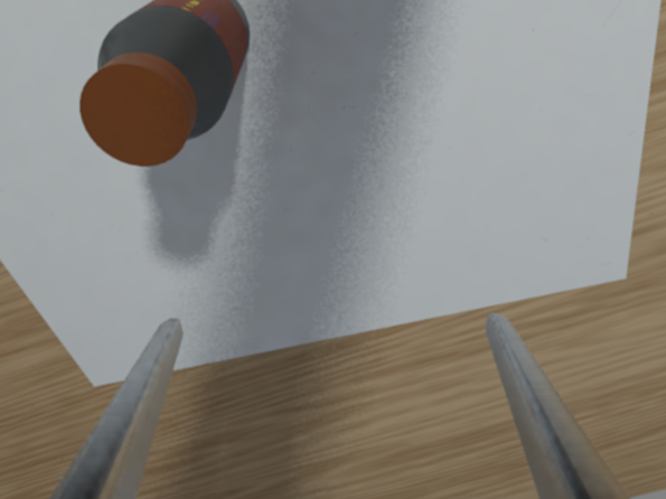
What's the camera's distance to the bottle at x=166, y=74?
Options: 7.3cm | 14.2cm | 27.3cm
14.2cm
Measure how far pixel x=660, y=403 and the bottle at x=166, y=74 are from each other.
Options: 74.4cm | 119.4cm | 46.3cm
46.3cm
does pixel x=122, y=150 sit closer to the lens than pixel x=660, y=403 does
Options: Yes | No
Yes
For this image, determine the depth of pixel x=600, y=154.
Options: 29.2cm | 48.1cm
29.2cm
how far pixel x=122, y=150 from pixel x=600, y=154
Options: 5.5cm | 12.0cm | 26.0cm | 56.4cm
26.0cm
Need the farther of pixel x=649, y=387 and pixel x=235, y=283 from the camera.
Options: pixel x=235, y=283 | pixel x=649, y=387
pixel x=649, y=387
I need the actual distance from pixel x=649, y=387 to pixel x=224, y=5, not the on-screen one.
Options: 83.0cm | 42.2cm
42.2cm
